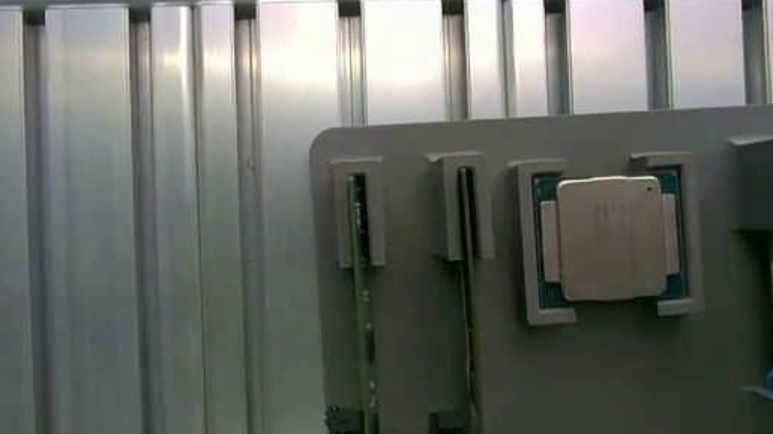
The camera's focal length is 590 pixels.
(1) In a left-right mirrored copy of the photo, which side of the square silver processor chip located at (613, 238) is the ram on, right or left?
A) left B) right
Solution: B) right
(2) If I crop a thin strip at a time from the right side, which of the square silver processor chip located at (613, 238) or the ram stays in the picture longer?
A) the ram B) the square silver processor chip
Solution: A) the ram
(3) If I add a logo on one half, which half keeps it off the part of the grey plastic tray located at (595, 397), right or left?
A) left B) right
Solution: A) left
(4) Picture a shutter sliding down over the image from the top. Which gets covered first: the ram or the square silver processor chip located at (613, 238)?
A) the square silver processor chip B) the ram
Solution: A) the square silver processor chip
